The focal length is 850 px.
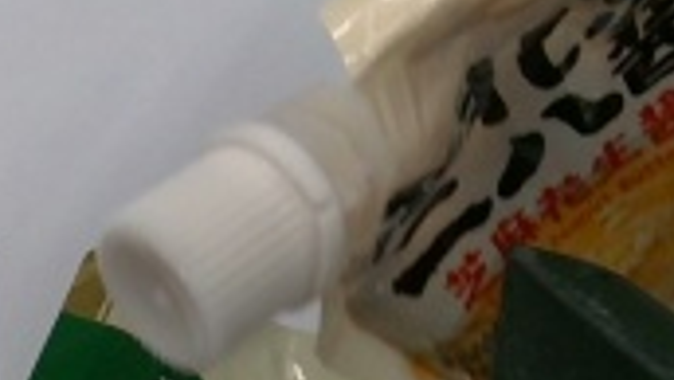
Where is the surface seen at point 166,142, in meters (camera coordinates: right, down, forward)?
(-0.064, -0.018, 0.314)

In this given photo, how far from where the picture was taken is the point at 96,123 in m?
0.321

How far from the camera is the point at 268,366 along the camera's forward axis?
255 mm

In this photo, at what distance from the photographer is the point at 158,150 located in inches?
12.30

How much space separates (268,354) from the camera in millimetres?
258

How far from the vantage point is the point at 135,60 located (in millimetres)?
340

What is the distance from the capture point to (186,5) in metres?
0.357

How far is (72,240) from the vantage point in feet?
0.950

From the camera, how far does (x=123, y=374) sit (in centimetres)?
22.9

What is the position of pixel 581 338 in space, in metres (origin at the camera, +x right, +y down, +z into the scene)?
(0.023, 0.014, 0.087)

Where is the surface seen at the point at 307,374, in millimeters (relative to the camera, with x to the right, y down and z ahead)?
(-9, 55, 255)

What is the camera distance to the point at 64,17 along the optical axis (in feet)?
1.167
